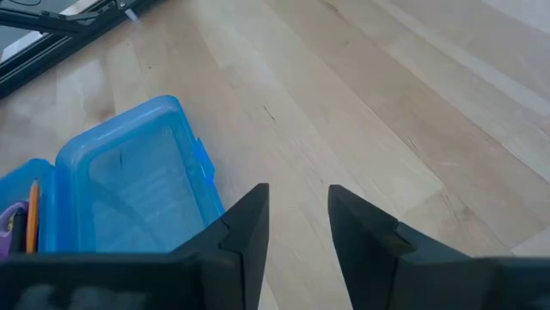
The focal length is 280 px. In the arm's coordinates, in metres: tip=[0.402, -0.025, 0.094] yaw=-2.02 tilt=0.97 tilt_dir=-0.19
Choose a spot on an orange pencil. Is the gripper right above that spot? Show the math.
Orange pencil: at (35, 189)
Spot straight below the gripper: (341, 256)
Error right in the image ≈ -0.280 m
Error up in the image ≈ 0.072 m
Image right, in the arm's axes = (cos(yaw), sin(yaw)) = (cos(-2.02), sin(-2.02)) = (-0.434, -0.901)
Image up, in the arm's axes = (-sin(yaw), cos(yaw)) = (0.901, -0.434)
Move = error right × image right + error up × image up = -0.280 × (-0.434, -0.901) + 0.072 × (0.901, -0.434) = (0.186, 0.221) m
Target = tip + move = (0.402, -0.025) + (0.186, 0.221) = (0.588, 0.196) m
Length of the move = √(0.186² + 0.221²) = 0.289 m
Lined up (within 0.02 m)? 0.289 ≥ 0.02, so no
